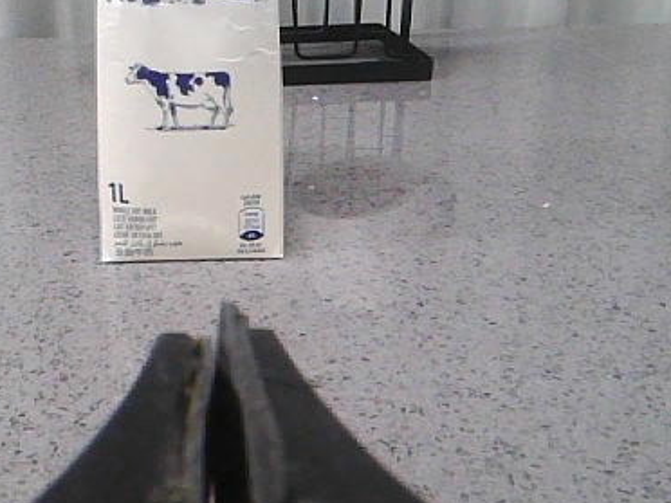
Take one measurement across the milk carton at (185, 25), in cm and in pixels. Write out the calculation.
Real size: about 6.5 cm
Endpoints: (97, 28), (279, 23)
Size in pixels = sqrt((279 - 97)^2 + (28 - 23)^2) = 182 px
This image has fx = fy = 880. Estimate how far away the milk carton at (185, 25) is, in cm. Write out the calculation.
Depth = focal length * real size / size in pixels = 880 * 6.5 / 182 = 31.4 cm
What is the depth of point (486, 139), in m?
0.497
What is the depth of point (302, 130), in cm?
51.5
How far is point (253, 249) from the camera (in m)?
0.357
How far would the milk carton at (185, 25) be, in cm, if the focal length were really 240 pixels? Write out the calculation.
Depth = focal length * real size / size in pixels = 240 * 6.5 / 182 = 8.6 cm
